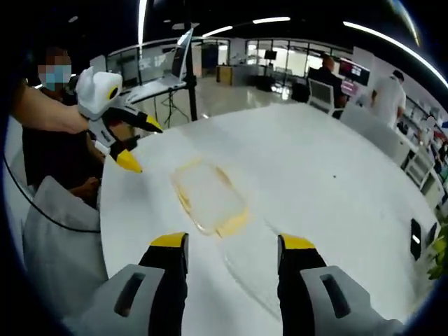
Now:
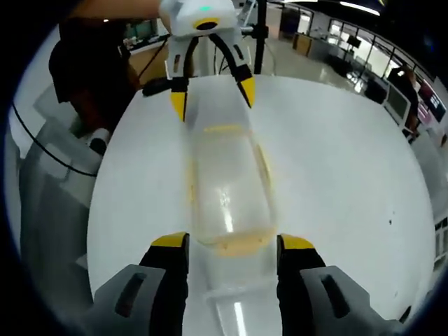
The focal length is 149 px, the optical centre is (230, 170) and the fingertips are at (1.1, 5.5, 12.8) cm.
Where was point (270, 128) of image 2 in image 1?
[220, 154]
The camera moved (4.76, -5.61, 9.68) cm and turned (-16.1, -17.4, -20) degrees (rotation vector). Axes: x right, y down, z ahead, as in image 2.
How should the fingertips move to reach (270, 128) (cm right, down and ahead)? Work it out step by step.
Match in image 1: (220, 154)
Lens distortion: too large to triangulate
Estimated depth: about 26.1 cm
Right of the camera: about 7.4 cm
Down from the camera: about -7.8 cm
Offset = (right, down, depth) - fingertips = (7.4, -7.8, 26.1) - (1.1, 5.5, 12.8) = (6.3, -13.3, 13.3) cm
Between the fingers? no
